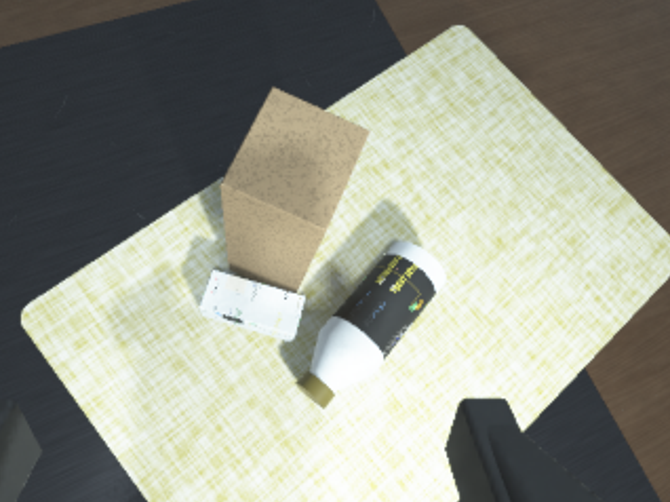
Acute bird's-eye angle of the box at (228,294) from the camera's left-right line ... 14°
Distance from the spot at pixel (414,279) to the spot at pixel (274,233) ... 5 inches
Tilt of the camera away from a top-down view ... 22°
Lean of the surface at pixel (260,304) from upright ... 90°
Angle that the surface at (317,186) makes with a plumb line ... 90°
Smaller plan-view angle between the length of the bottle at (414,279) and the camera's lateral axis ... 51°
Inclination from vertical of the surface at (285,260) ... 0°
